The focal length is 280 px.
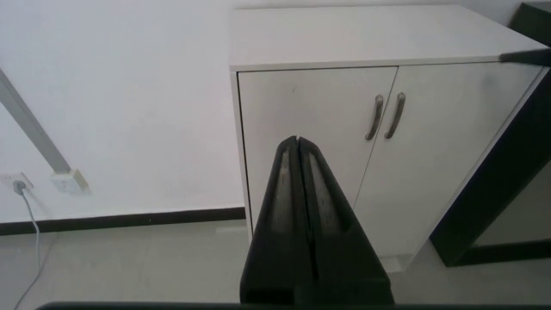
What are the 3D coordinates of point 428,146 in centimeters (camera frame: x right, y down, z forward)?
(30.1, -2.3, 54.6)

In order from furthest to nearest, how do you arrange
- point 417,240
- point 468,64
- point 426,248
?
point 426,248, point 417,240, point 468,64

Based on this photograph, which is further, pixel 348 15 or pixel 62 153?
pixel 62 153

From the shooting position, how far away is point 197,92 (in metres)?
0.718

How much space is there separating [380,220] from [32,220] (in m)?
1.155

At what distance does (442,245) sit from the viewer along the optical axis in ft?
3.147

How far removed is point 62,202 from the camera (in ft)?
3.155

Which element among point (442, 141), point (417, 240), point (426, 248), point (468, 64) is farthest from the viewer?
point (426, 248)

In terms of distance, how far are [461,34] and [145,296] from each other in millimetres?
1077

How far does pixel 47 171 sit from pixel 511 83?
3.857 feet

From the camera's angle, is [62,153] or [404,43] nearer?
[404,43]

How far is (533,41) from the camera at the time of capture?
18.42 inches

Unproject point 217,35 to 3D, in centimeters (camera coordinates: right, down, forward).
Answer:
(-12.7, -27.6, 62.8)

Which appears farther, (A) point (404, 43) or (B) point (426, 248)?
(B) point (426, 248)

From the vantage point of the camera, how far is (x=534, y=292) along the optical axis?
929 millimetres

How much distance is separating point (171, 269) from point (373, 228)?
67.9 centimetres

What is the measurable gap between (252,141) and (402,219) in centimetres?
48.1

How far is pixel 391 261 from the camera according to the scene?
957 millimetres

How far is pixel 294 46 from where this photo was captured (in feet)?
1.440

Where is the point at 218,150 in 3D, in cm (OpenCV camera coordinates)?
(-17.0, -2.6, 85.4)

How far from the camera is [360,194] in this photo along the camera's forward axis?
0.629m

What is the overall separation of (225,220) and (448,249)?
2.580ft

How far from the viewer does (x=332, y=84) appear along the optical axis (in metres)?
0.426
